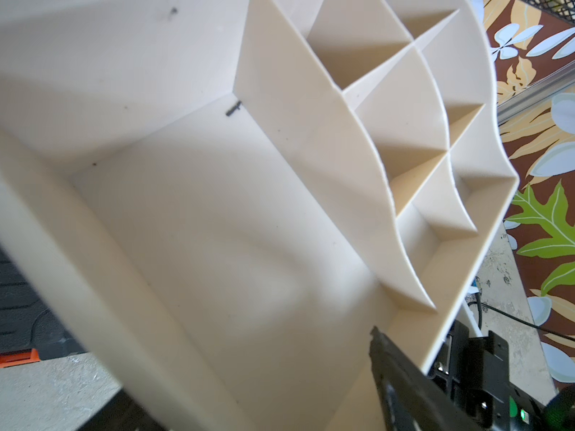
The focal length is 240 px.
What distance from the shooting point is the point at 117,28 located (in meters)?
0.06

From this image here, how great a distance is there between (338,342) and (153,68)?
0.417ft

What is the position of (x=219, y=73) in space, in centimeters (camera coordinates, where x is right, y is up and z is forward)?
(-2.9, 5.6, 10.1)

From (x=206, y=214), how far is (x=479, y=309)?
55.5cm

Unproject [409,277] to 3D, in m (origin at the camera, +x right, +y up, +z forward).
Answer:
(0.056, -0.026, 0.113)

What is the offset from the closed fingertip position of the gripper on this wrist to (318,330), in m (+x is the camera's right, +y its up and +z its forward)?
(0.017, 0.000, 0.015)

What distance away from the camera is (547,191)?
0.56 metres

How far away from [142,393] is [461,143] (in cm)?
19.0

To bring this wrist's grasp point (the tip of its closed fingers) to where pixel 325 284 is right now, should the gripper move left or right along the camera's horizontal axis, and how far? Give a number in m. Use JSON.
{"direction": "right", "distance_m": 0.021}

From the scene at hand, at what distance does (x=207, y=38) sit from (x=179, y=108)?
2.9 centimetres

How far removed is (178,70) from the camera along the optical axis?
3.39 inches

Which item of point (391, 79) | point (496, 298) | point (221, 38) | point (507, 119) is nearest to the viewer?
point (221, 38)

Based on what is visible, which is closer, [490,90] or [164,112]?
[164,112]

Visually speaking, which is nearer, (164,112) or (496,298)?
(164,112)

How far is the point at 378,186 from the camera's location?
0.308 feet

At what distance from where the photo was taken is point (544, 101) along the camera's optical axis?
556 millimetres

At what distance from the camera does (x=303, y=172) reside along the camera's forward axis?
0.12m

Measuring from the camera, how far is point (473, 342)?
19.4 centimetres

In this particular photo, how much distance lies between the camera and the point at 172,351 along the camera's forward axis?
67 millimetres

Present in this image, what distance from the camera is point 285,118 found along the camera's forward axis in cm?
10.4

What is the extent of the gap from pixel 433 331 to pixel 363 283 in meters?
0.04

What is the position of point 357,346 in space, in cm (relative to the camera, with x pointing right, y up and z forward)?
(3.3, -5.8, 11.6)

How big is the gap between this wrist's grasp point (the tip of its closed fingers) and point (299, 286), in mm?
26

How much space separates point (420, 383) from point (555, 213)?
0.73 meters

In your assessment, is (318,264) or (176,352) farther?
(318,264)

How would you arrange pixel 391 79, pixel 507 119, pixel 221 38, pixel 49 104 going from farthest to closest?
pixel 507 119
pixel 391 79
pixel 221 38
pixel 49 104

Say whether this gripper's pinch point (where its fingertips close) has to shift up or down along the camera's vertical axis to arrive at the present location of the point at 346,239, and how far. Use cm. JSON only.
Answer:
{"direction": "up", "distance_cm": 3.8}
